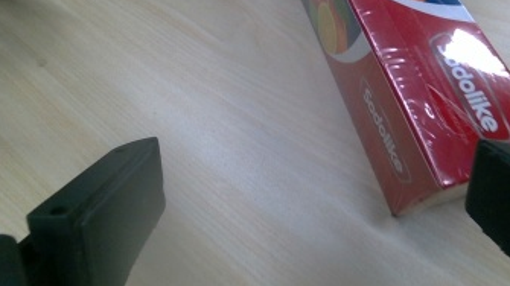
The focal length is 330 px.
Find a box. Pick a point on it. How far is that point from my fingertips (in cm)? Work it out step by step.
Where the fingertips would meet: at (310, 148), depth ~ 11.2 cm
Box: at (436, 96), depth ~ 13.0 cm
Forward = object depth - fingertip depth = 13.0 - 11.2 = 1.8 cm
Right of the fingertips ~ 5.1 cm
Down from the fingertips ~ -1.9 cm
Distance = sqrt(forward**2 + right**2 + down**2) = sqrt(1.8**2 + 5.1**2 + (-1.9)**2) = 5.7 cm
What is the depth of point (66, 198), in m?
0.06
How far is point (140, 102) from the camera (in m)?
0.19
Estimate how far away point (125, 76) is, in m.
0.20
